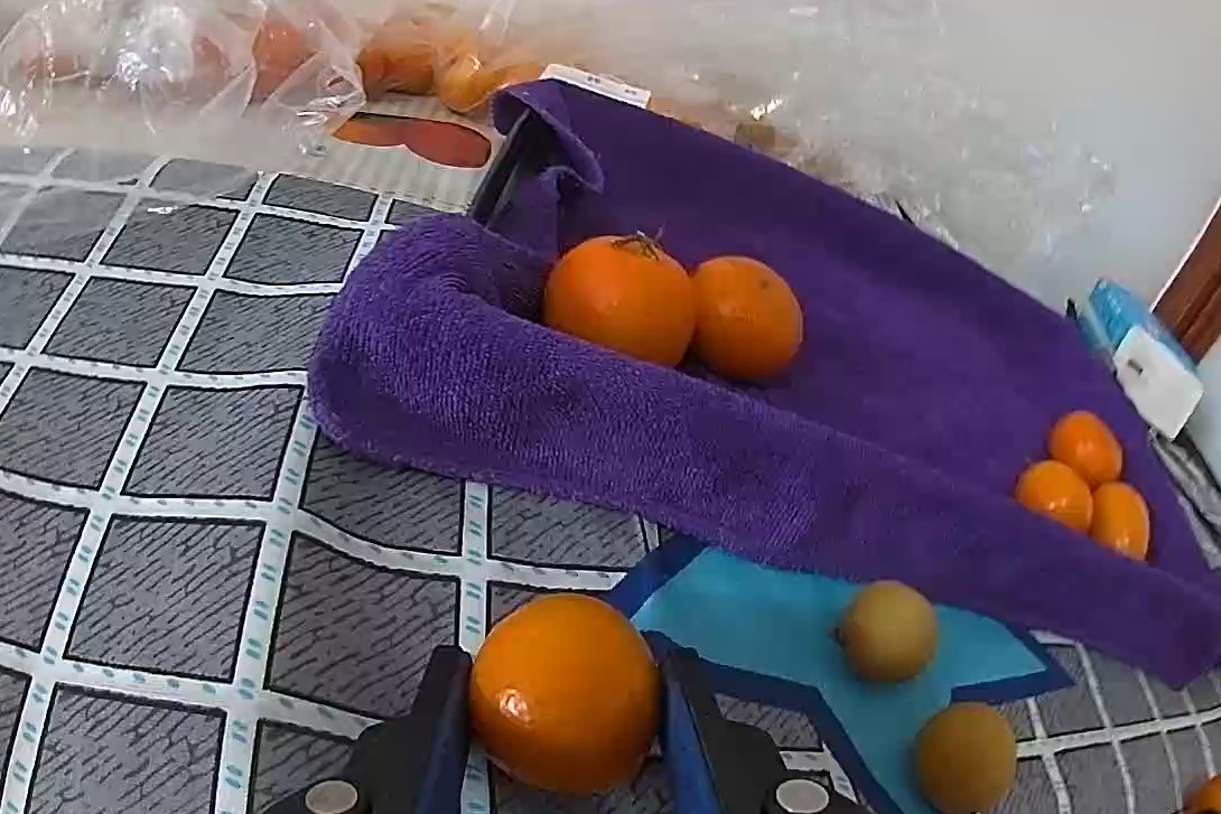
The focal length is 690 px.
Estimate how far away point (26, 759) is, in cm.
8.6
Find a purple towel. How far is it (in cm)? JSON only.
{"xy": [883, 459], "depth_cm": 15.5}
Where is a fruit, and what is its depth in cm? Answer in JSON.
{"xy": [565, 702], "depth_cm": 10.3}
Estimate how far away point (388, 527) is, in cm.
14.3
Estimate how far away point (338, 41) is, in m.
0.19
